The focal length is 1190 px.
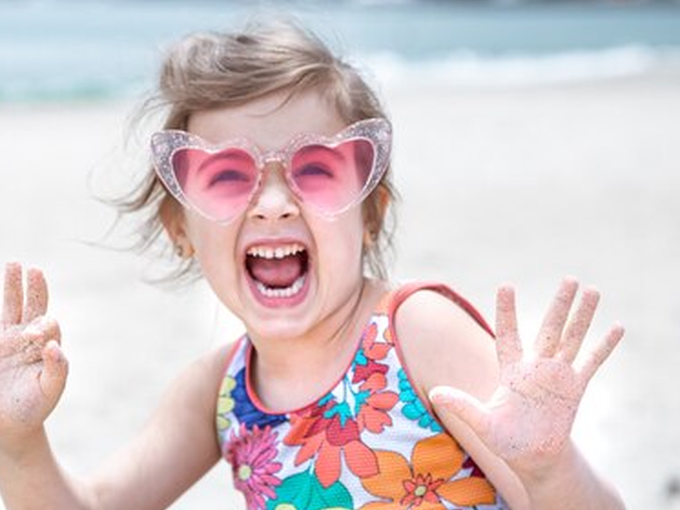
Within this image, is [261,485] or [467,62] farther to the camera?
[467,62]

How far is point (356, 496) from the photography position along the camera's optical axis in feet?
6.24

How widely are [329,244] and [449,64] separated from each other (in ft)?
90.5

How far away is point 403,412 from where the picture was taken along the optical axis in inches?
75.6

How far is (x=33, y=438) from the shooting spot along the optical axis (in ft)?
6.31

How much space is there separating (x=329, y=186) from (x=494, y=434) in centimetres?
53

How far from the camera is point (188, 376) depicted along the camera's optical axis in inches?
87.7

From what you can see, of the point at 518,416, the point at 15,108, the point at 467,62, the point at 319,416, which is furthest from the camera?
the point at 467,62

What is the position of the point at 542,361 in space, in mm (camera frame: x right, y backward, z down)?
(285, -1691, 151)

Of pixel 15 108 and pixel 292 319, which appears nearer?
pixel 292 319

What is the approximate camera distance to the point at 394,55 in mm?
32250

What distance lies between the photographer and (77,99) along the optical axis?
18.9 meters

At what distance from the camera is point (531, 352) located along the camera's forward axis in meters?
1.72

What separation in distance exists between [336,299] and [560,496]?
50 centimetres

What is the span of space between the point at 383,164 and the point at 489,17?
70916 mm

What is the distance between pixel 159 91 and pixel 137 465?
69 centimetres

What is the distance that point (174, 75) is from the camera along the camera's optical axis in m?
2.11

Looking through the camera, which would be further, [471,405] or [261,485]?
[261,485]

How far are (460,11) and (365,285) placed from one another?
8002 centimetres

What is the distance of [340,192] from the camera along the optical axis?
78.3 inches

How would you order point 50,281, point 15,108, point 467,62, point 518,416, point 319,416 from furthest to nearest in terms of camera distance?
point 467,62
point 15,108
point 50,281
point 319,416
point 518,416

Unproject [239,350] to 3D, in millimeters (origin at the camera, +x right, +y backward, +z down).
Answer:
(-185, -2192, 177)

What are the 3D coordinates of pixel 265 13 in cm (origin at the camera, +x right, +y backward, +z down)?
(-15, -233, -47)
